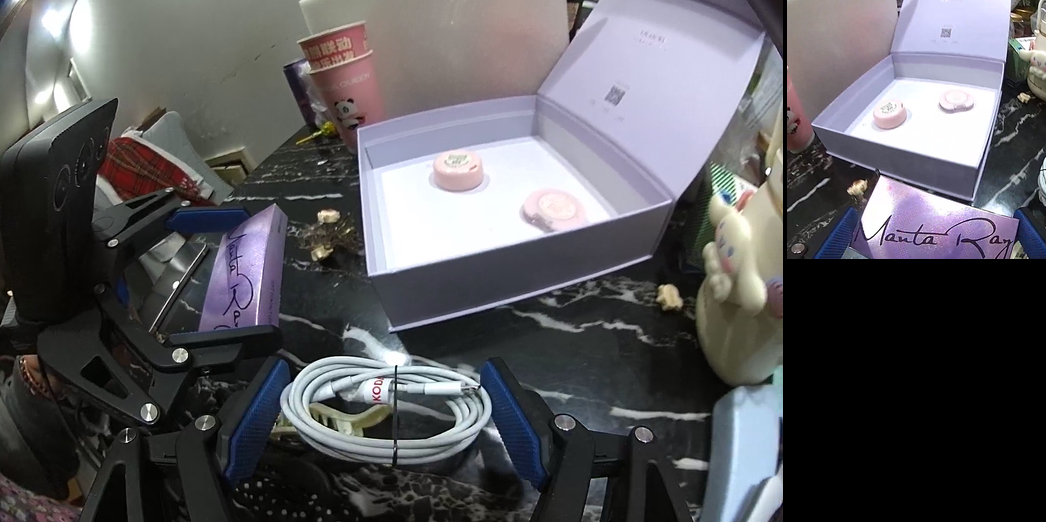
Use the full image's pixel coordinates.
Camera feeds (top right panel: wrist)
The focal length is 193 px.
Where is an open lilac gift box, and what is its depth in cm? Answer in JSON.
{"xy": [915, 156], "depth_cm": 17.8}
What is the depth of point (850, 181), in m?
0.23
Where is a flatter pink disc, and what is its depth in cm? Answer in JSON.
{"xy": [955, 100], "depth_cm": 29.2}
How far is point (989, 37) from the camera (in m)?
0.28
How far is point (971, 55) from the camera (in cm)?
29.7
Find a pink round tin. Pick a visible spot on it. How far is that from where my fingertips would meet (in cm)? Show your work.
Where the fingertips would meet: pixel (933, 202), depth ≈ 13.1 cm
Pink round tin: pixel (889, 113), depth ≈ 26.8 cm
Forward = object depth - fingertip depth = 26.8 - 13.1 = 13.7 cm
Right of the fingertips ≈ -6.3 cm
Down from the fingertips ≈ -9.1 cm
Straight-line distance = sqrt(forward^2 + right^2 + down^2) = sqrt(13.7^2 + (-6.3)^2 + (-9.1)^2) = 17.6 cm
